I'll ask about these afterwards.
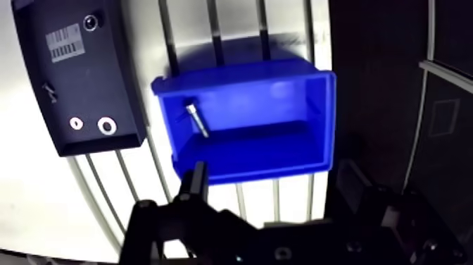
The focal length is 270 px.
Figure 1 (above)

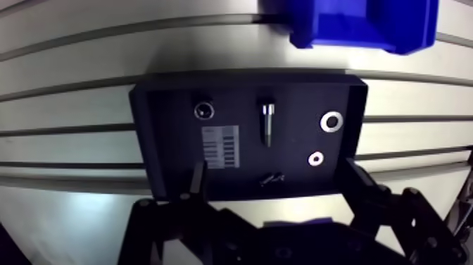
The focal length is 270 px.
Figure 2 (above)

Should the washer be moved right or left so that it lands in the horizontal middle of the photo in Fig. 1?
right
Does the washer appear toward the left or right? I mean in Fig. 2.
right
